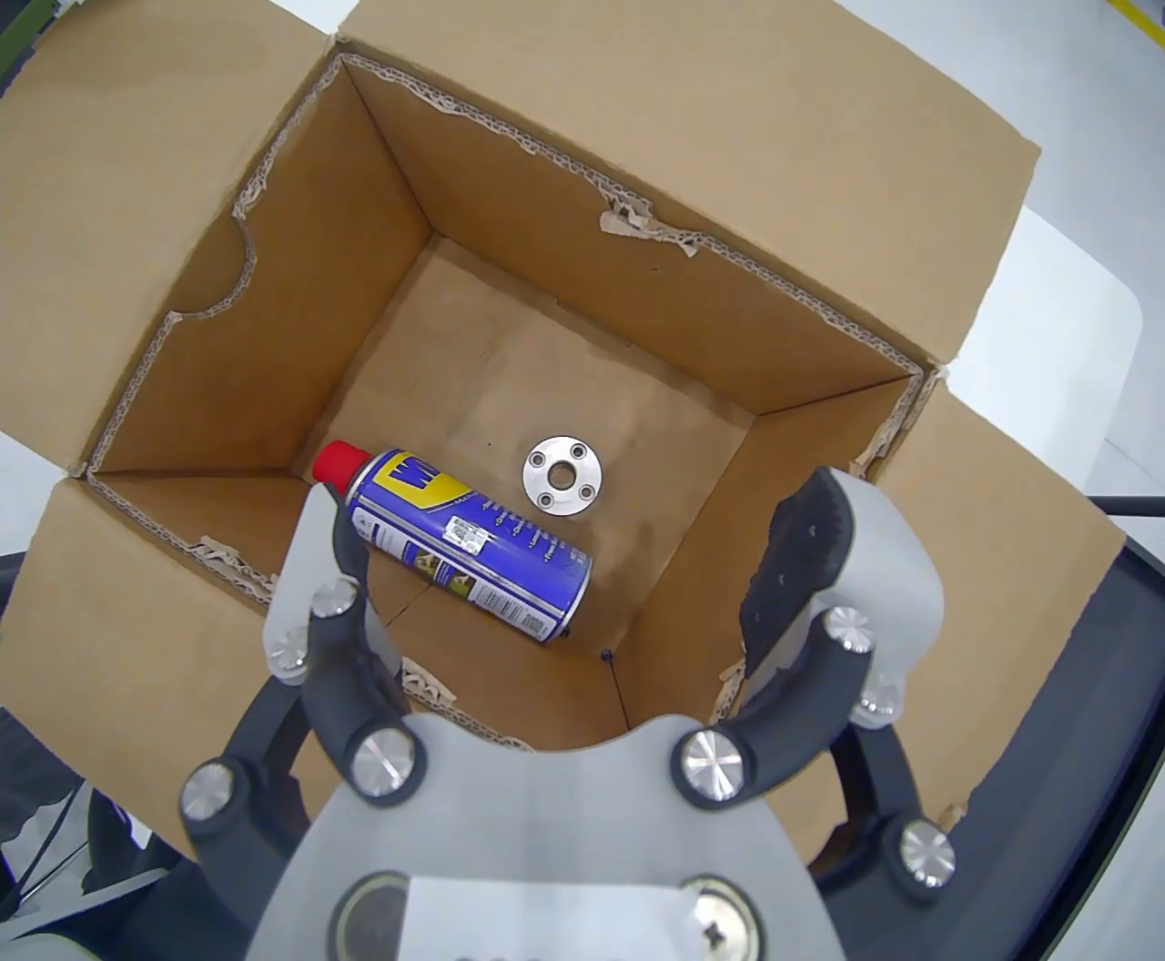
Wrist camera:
Q: What does the can measure lengthwise?
A: 19.7 cm
Q: Could you estimate how far the can is from the camera?
A: 26.5 cm
Q: In the real world, how wide is the can?
A: 6.2 cm
Q: Work out how far the can at [459, 539] is from the box at [717, 248].
A: 20.8 cm
